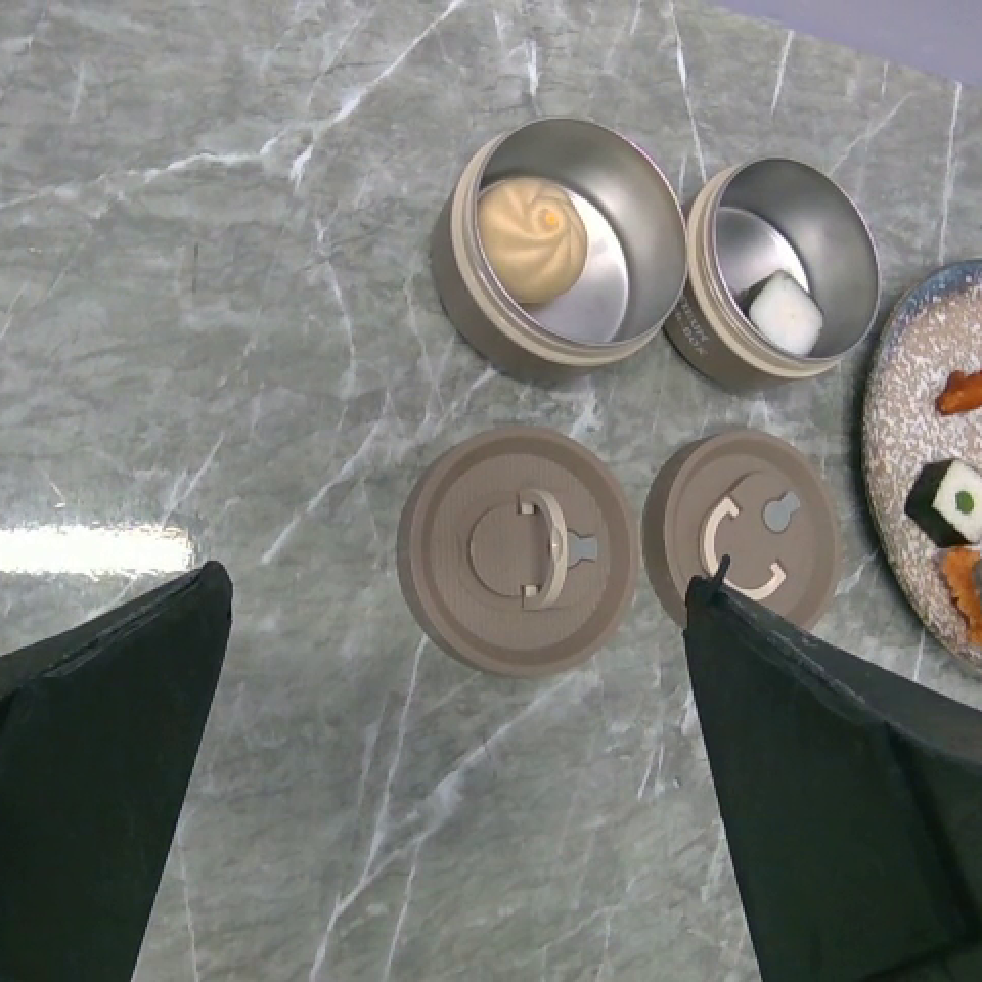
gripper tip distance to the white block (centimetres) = 34
